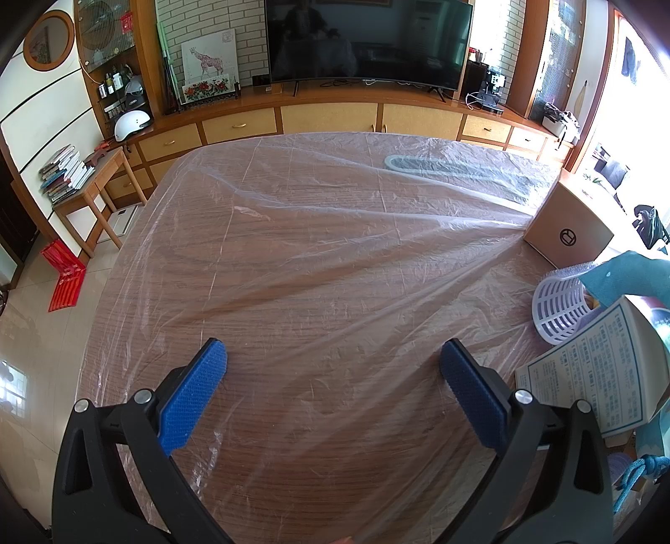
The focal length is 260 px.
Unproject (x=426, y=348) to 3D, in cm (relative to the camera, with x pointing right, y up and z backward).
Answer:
(4.6, -3.6, -11.5)

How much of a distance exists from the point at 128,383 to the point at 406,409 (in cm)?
14.2

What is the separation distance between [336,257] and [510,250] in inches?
5.02

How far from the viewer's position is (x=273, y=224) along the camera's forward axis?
0.527 feet

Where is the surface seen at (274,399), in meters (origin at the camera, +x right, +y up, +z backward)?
(-0.025, -0.055, -0.100)

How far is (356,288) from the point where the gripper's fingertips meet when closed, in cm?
3.0

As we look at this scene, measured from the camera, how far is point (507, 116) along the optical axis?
1.316 m

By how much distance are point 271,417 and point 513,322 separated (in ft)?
0.454

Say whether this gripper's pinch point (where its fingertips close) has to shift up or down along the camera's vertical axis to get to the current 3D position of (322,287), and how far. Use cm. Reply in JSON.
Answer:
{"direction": "up", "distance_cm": 2.8}

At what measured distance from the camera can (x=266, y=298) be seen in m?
0.129

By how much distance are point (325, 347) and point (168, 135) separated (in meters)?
1.669

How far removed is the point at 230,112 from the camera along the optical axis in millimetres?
1149

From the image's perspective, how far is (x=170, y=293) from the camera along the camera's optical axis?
0.425ft

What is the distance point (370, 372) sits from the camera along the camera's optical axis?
0.108 metres

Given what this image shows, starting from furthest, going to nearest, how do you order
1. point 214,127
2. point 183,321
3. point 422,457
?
point 214,127
point 183,321
point 422,457

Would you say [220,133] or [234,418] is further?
[220,133]

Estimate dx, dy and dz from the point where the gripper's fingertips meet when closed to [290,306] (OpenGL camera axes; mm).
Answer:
(-20, 18, 3)

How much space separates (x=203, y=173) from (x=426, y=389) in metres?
0.237

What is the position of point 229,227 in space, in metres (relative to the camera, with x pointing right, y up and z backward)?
(-0.068, 0.031, -0.160)

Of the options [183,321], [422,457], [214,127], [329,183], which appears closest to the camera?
[422,457]

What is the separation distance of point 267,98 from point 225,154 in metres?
1.322

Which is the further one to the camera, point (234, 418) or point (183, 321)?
point (183, 321)

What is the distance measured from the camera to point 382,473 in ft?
0.266

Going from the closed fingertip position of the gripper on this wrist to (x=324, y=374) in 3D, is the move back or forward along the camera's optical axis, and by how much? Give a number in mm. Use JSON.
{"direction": "back", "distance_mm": 23}

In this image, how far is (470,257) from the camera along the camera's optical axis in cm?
14.7

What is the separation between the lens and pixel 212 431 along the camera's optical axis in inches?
3.54

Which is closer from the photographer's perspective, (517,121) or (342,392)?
(342,392)
